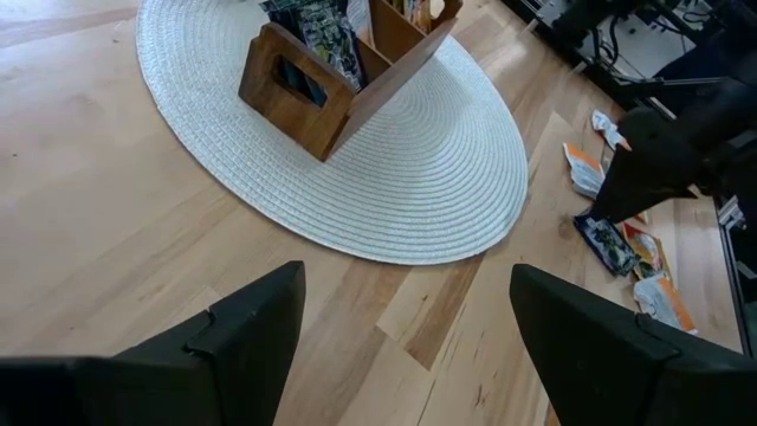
Q1. The gripper must shift which way to line up with the wooden tray at x=322, y=126, left or right?
A1. left

Q2. How far in front of the end effector tip, along its axis, is the wooden tray at x=322, y=126, in centimetres? Round it. Just the number.
A2. 17

